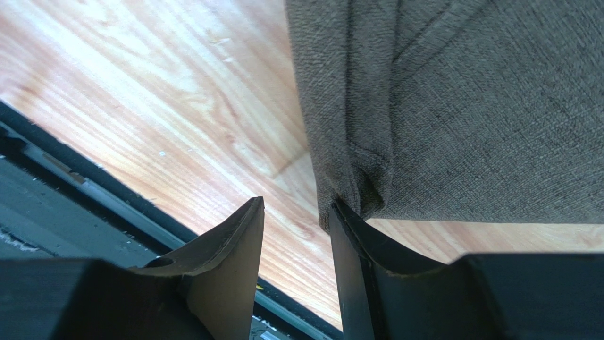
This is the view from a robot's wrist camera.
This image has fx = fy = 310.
I need to line up with the black rail @ (71, 184). How far sideways?
[1] 14.6 centimeters right
[2] 14.6 centimeters left
Answer:
2
Does the end effector need a leftward or rightward shift to align with the napkin @ (461, 106)?
[1] left
[2] right
Answer:
2
Compute the depth of the black rail @ (71, 184) in camera coordinates.
[1] 19.5 centimeters
[2] 33.1 centimeters
[3] 56.3 centimeters
[4] 95.8 centimeters
Answer:
1
Measured only along the gripper's pointing direction, how far away from the fingertips is the napkin @ (461, 106)?
Answer:
2.1 centimeters
